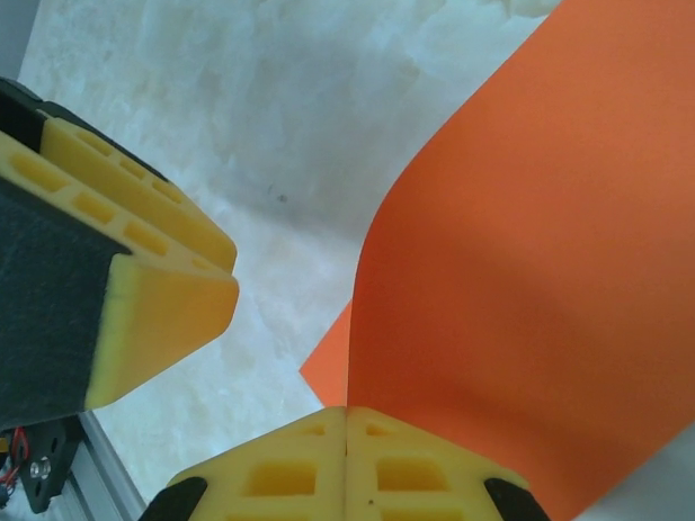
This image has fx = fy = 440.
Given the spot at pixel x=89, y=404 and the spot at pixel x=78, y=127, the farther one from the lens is the spot at pixel x=78, y=127.
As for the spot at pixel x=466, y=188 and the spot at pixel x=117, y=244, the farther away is the spot at pixel x=466, y=188.
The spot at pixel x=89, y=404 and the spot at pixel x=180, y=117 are 20.9 cm apart.
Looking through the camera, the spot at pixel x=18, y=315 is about 7.3 cm away.
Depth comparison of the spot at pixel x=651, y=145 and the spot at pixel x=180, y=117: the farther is the spot at pixel x=180, y=117.
